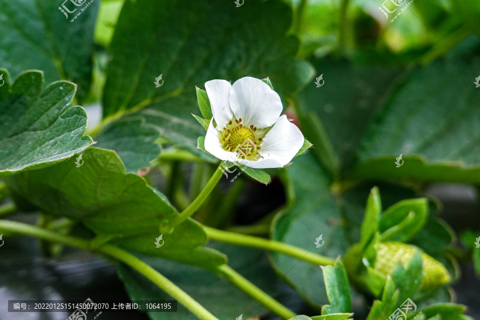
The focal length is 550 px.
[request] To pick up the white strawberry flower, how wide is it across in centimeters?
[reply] 2.4
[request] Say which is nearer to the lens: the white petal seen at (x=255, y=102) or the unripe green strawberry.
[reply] white petal
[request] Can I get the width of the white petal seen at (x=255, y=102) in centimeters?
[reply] 1.2
